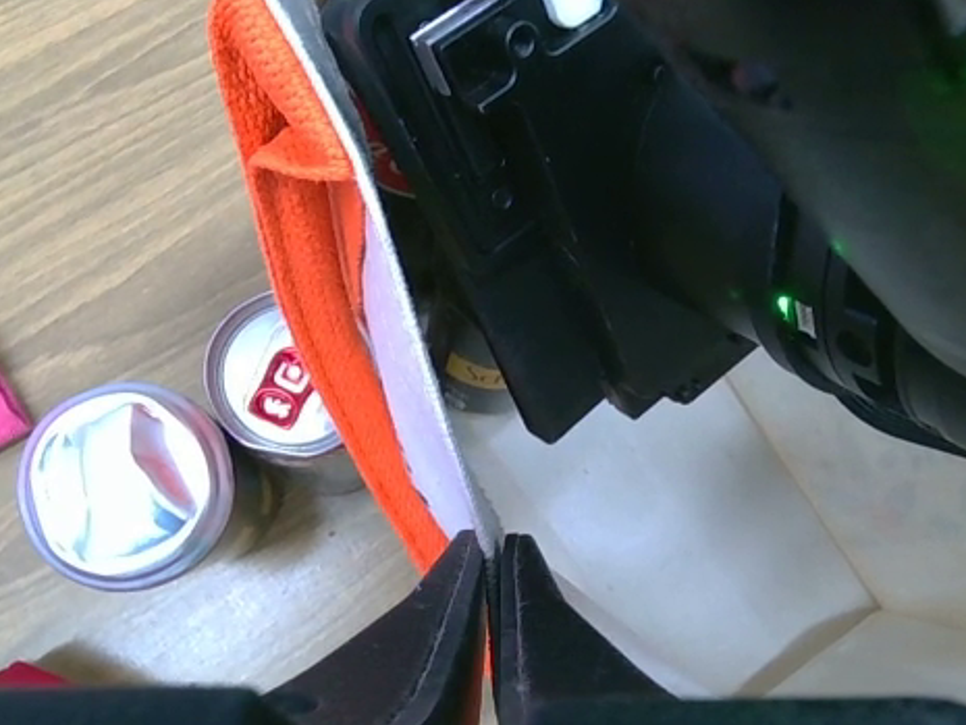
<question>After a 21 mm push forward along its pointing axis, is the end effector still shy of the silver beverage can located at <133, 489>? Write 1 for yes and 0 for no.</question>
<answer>1</answer>
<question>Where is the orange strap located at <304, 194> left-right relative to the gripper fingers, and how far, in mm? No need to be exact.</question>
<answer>left 34</answer>
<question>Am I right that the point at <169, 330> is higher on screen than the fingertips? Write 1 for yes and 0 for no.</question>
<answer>1</answer>
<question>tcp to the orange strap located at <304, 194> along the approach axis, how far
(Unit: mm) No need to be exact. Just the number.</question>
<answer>48</answer>
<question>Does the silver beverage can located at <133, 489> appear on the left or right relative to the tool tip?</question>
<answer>left</answer>
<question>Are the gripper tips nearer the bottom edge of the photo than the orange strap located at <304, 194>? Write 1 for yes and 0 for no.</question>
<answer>1</answer>
